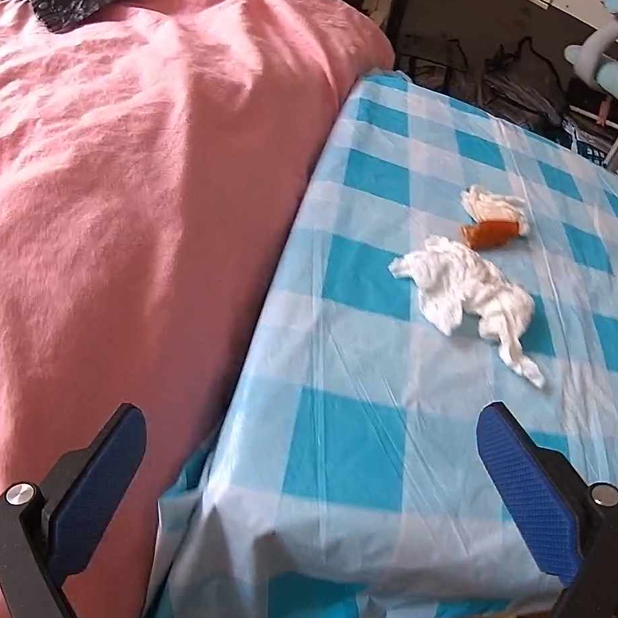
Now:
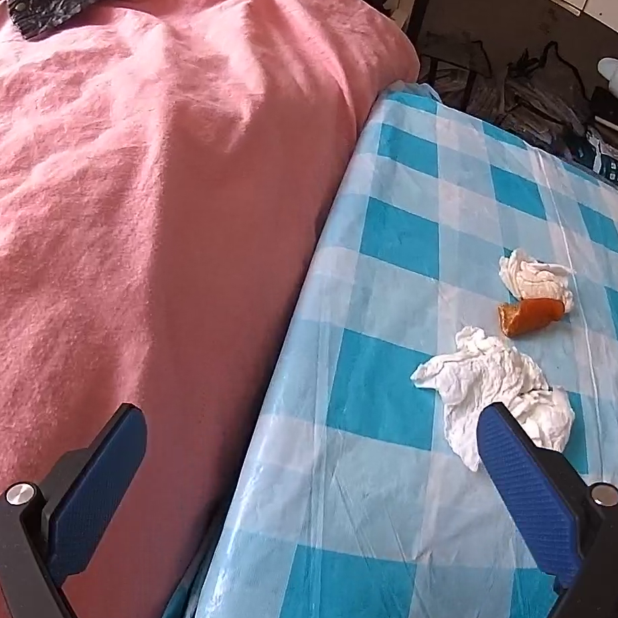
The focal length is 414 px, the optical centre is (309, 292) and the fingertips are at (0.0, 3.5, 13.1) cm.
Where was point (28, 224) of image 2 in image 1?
[85, 147]
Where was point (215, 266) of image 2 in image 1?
[230, 185]
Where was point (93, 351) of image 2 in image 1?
[138, 233]
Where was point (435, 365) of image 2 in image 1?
[408, 259]
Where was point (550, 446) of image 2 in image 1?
[513, 325]
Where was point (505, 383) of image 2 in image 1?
[469, 272]
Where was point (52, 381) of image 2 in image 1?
[106, 250]
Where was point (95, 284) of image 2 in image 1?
[140, 188]
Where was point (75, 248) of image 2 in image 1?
[124, 164]
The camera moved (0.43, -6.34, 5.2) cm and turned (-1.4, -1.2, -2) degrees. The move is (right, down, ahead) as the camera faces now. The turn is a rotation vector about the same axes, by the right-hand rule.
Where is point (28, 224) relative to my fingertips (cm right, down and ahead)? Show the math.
Match in image 1: (85, 147)
Lens distortion: too large to triangulate
Depth ≈ 15.7 cm
Right of the camera ≈ -13.0 cm
Down from the camera ≈ -3.1 cm
From the fingertips = (right, down, depth) - fingertips = (-13.0, -3.1, 15.7) - (0.0, 3.5, 13.1) = (-13.0, -6.6, 2.6) cm
If I closed now, would that point be between the fingertips? no
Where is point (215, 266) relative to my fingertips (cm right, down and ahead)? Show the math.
Match in image 1: (230, 185)
Lens distortion: small
Without the rotation = (230, 185) rotated by (1.4, 1.2, 2) degrees = (242, 172)
Disparity in y = 172 - 266 = -94 px
Pixels from centre = 172 - 292 = -120 px
Depth = (focal length × move down - pixels from centre × move ahead) / disparity = (414 × (-6.34) - (-120) × 5.2) / (-94) = (-2624.76 - (-624)) / (-94) = -2000.76 / (-94) = 21.3 cm
Right of the camera = (x - centre x) × depth / focal length = (215 - 309) × 21.3 / 414 = -4.8 cm
Down from the camera = (y - centre y) × depth / focal length = (266 - 292) × 21.3 / 414 = -1.3 cm
From the fingertips = (right, down, depth) - fingertips = (-4.8, -1.3, 21.3) - (0.0, 3.5, 13.1) = (-4.8, -4.8, 8.2) cm
If I closed now, would that point be between the fingertips? no
